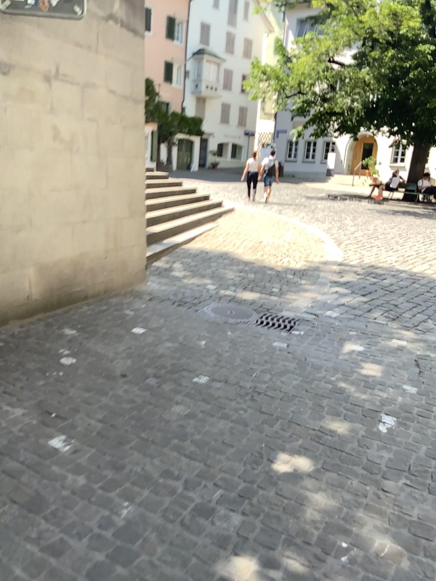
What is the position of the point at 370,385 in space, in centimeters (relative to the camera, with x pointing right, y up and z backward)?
(103, -65, -355)

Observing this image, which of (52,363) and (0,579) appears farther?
(52,363)

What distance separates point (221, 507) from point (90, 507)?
0.53m

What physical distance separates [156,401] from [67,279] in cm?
196

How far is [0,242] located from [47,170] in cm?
74

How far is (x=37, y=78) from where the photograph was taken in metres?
3.97

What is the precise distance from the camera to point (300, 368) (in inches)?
148

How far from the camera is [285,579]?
71.9 inches

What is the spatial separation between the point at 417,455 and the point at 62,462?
177 centimetres

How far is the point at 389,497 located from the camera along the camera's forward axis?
7.72 feet

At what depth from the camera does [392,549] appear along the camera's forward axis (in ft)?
6.66

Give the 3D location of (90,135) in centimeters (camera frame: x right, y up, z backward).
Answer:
(-114, 137, -469)

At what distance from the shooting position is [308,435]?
282 cm

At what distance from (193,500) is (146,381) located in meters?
1.17

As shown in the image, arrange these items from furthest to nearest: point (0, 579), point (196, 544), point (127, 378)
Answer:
point (127, 378)
point (196, 544)
point (0, 579)

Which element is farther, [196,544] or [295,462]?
[295,462]

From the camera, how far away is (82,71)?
4.48m

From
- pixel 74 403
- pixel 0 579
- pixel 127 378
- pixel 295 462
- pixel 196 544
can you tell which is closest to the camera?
pixel 0 579

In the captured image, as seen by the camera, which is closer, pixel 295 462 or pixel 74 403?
pixel 295 462

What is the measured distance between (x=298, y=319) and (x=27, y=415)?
2865mm

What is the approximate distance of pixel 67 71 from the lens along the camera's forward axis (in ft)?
14.1

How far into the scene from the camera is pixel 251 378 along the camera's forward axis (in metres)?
3.51

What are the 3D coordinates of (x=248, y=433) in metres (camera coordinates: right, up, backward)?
(0.16, -0.76, -2.78)
